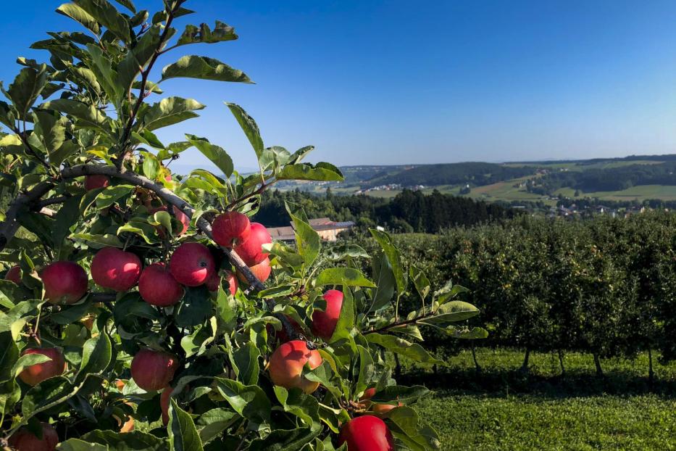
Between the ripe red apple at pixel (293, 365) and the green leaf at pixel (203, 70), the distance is 16.1 in.
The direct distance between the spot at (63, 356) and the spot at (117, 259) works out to 5.8 in.
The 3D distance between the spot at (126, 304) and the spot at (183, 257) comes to 3.9 in.
